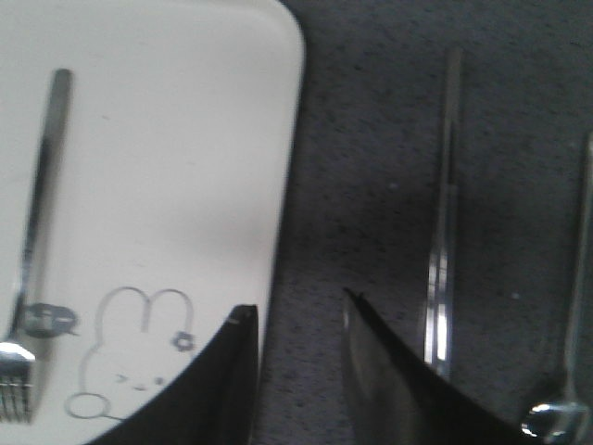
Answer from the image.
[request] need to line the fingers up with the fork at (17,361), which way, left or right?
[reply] Left
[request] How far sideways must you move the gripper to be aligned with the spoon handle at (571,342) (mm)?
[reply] Right 149 mm
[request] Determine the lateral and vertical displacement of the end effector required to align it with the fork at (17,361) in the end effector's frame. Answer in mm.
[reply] Left 145 mm / down 84 mm
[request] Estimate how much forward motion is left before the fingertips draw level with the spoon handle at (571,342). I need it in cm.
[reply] 11.5 cm
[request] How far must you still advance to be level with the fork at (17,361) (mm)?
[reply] 95 mm
